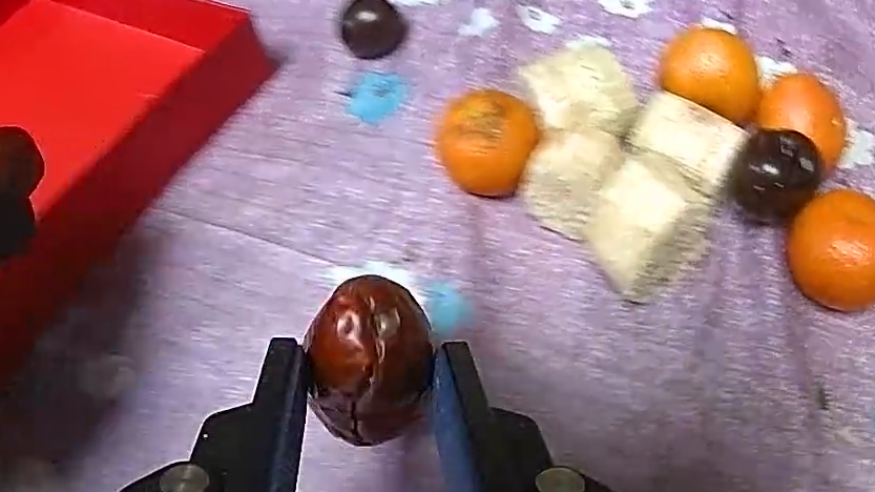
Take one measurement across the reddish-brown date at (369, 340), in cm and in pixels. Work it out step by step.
Physical size ≈ 3.2 cm
Opposite edges: (362, 275), (381, 443)
Apparent size = √((381 − 362)² + (443 − 275)²) = 169 px
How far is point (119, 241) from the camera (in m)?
0.234
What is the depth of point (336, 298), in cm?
11.9
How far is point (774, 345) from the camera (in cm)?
14.5
